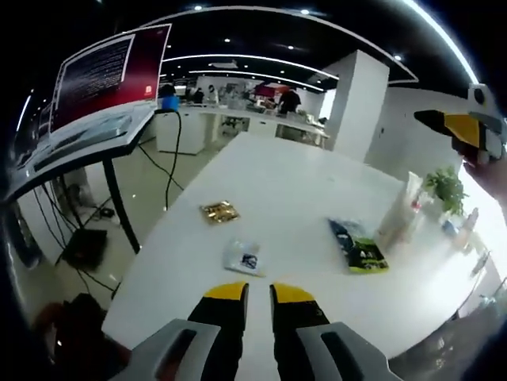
Write the position of the pale tube relative to the camera as x, y, z, in millimeters, using the axes x forward, y right, z down.
(272, 299, 9)

Using the camera axes x forward, y right, z down, what are the x, y, z coordinates of the dark green packet in millimeters?
(298, 203, 86)

